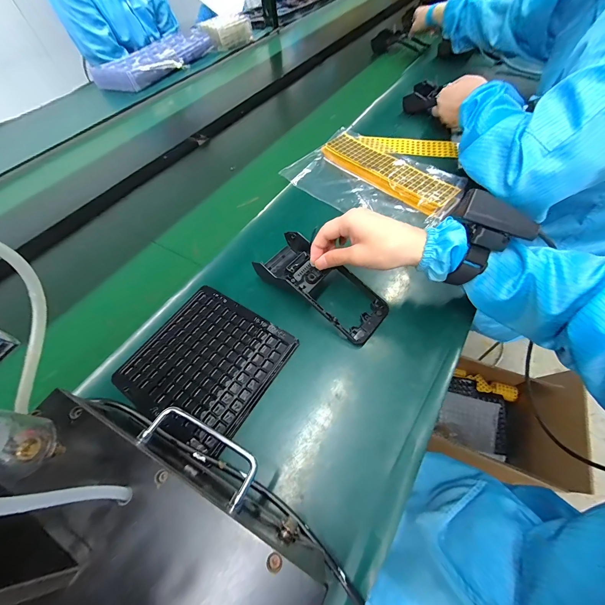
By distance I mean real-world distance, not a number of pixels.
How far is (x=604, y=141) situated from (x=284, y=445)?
50.3cm

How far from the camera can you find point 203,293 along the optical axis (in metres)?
0.384

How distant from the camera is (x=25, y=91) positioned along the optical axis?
69.54 inches

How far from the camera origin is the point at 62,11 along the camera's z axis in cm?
101.4

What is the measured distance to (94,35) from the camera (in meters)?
1.067

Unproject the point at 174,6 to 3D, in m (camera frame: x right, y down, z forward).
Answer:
(-0.878, -2.033, 1.916)

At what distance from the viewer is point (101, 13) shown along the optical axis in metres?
1.058

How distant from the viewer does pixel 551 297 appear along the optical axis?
27.6cm

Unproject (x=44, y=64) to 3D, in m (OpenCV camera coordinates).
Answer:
(-1.628, -1.502, 1.757)

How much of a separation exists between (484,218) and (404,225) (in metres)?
0.076

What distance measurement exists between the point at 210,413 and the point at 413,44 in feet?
3.863

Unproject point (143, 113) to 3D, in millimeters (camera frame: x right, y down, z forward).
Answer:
(-532, -633, 933)

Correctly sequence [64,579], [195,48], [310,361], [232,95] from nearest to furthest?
[64,579], [310,361], [195,48], [232,95]

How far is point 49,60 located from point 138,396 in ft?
8.537

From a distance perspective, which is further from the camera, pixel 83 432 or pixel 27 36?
pixel 27 36

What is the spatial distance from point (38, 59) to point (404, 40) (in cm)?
224.9

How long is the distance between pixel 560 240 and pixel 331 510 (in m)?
0.597

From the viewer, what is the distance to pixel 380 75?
909 mm

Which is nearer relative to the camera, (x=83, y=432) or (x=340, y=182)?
(x=83, y=432)

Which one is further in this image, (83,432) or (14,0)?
(14,0)

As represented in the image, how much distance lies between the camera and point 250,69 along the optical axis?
4.016 feet

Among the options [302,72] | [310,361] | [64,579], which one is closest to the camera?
[64,579]

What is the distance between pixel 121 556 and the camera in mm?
168
